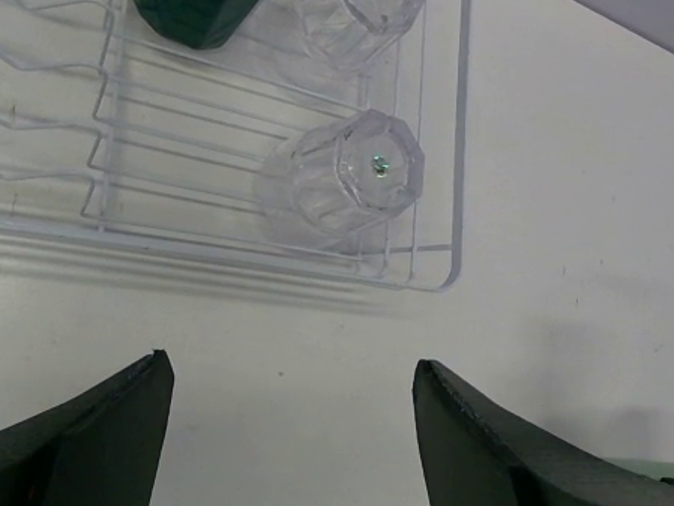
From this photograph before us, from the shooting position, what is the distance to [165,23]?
1.274 feet

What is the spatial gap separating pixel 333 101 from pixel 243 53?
81mm

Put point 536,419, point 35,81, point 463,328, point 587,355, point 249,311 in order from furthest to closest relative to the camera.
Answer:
point 587,355 > point 536,419 > point 463,328 > point 249,311 > point 35,81

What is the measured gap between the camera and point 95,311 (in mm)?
375

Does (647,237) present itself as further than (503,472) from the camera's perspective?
Yes

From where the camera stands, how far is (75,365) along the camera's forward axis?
0.36 metres

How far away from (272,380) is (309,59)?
0.837ft

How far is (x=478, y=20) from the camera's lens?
0.58 meters

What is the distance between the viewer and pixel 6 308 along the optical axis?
34.9cm

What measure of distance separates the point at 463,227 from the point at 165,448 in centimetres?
32.2

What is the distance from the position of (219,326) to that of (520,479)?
1.177 feet

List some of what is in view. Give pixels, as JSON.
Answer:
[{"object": "rack", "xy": [17, 131]}]

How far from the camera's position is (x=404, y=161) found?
0.38 metres

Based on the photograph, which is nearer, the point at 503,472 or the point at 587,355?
the point at 503,472

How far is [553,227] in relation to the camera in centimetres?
61.0

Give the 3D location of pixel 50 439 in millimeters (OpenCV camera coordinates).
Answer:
(-44, 29, 86)

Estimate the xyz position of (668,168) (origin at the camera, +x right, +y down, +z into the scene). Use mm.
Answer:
(399, -100, 728)

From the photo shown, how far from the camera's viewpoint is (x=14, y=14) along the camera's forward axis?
14.62 inches
